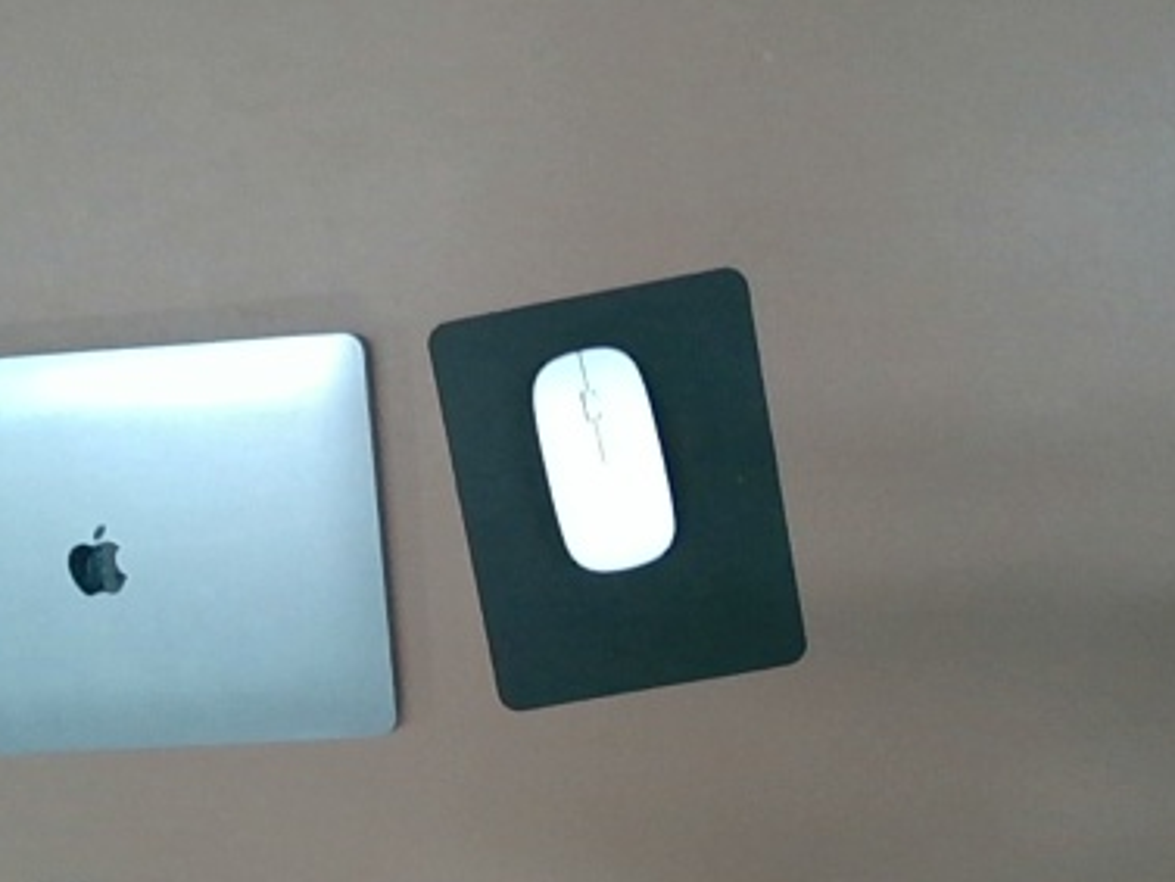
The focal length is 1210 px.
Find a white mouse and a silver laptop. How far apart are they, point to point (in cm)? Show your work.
White mouse: pixel (593, 409), depth ~ 59.9 cm
Silver laptop: pixel (88, 550), depth ~ 63.2 cm
Difference in the image plane ~ 27.2 cm
Depth difference = 63.2 - 59.9 = 3.3 cm
Total distance = sqrt(difference in the image plane**2 + depth difference**2) = sqrt(27.2**2 + 3.3**2) = 27.4 cm
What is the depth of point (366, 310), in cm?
61.9
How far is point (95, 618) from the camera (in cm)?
63.8
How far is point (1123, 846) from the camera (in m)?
0.646
